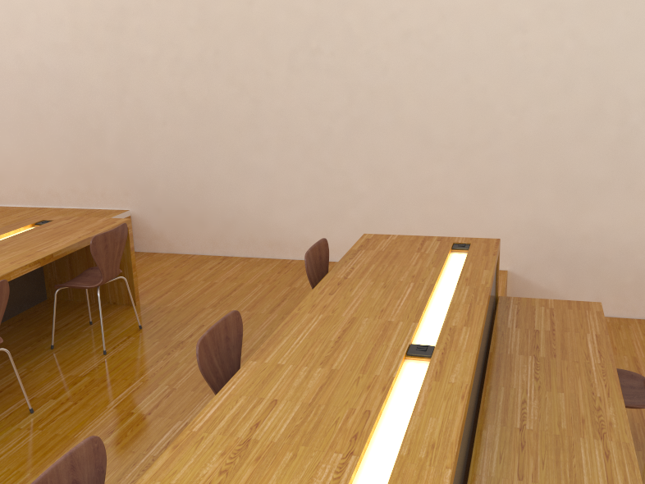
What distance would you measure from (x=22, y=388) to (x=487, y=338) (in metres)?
2.20

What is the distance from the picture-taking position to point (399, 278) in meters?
3.38

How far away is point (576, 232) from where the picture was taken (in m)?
5.28

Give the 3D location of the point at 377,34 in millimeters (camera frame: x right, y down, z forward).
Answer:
(398, -1503, 5300)

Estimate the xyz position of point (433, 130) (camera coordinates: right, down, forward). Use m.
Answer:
(0.81, -0.82, 5.37)

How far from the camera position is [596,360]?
320 cm

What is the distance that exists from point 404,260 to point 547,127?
2.08m

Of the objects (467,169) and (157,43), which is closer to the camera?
(467,169)

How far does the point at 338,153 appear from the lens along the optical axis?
18.4 ft

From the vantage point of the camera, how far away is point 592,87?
197 inches

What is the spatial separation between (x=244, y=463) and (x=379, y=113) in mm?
3924

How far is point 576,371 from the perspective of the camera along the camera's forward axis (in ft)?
10.2

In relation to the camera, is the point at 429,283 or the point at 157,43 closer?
the point at 429,283

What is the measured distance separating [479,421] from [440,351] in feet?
1.18

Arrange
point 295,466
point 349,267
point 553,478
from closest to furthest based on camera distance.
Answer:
point 295,466
point 553,478
point 349,267

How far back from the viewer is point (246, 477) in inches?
71.8

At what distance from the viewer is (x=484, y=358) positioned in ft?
10.6

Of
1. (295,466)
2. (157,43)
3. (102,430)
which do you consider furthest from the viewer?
(157,43)

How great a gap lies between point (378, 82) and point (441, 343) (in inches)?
124

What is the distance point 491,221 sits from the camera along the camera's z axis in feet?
17.8

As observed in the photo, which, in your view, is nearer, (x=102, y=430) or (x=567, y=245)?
(x=102, y=430)

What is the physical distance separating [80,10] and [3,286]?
3432mm

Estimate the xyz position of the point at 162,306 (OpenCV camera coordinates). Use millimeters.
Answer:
(-1094, 439, 4912)
